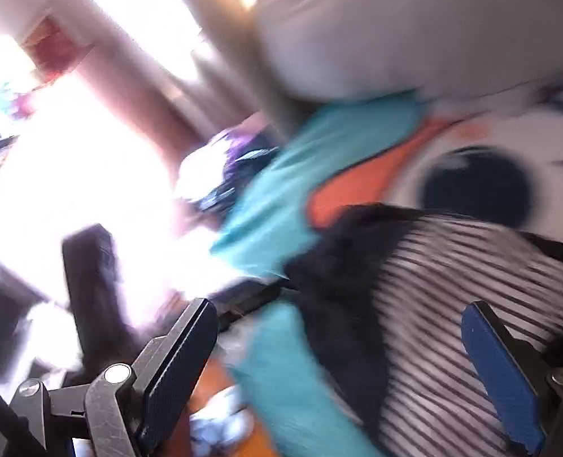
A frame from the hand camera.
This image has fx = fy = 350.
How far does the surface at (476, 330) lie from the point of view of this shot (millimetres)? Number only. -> 90
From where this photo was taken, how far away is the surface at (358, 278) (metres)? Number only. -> 0.209
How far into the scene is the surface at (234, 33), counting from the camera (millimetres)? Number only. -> 398
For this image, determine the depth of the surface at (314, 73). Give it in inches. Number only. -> 13.6
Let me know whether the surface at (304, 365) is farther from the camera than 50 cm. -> No
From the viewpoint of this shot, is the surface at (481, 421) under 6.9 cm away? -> No
